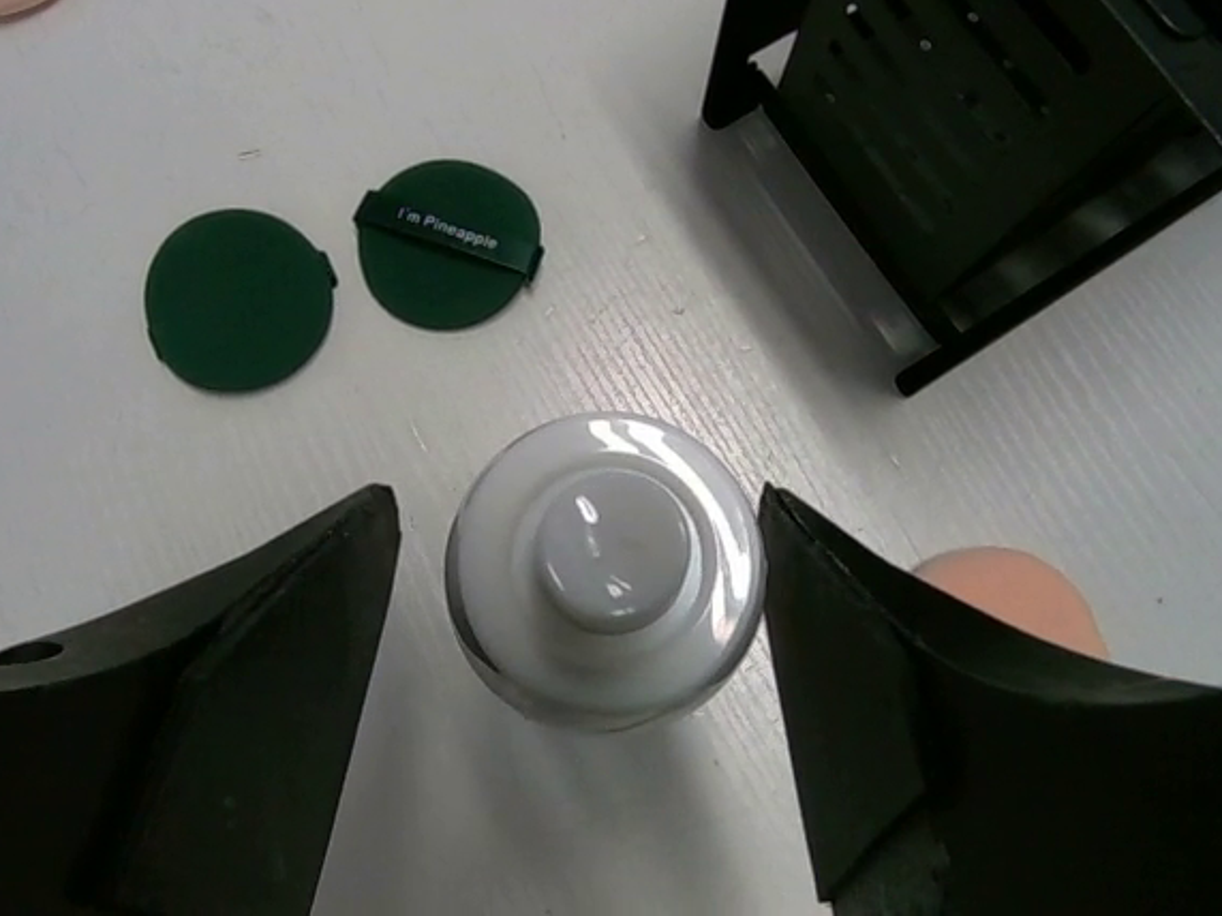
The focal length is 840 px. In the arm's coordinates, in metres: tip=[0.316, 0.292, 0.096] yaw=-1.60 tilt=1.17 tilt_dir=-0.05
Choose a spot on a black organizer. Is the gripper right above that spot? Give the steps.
Black organizer: at (1030, 71)
Going straight down, the gripper lands at: (575, 560)
Error right in the picture ≈ 0.080 m
Error up in the picture ≈ 0.073 m
Picture right, in the arm's axes = (cos(yaw), sin(yaw)) = (cos(-1.60), sin(-1.60)) = (-0.029, -1.000)
Picture up, in the arm's axes = (-sin(yaw), cos(yaw)) = (1.000, -0.029)
Move = error right × picture right + error up × picture up = 0.080 × (-0.029, -1.000) + 0.073 × (1.000, -0.029) = (0.071, -0.082) m
Goal = tip + move = (0.316, 0.292) + (0.071, -0.082) = (0.387, 0.210) m
Length of the move = √(0.071² + (-0.082)²) = 0.108 m
Lined up (within 0.02 m)? 0.108 ≥ 0.02, so no
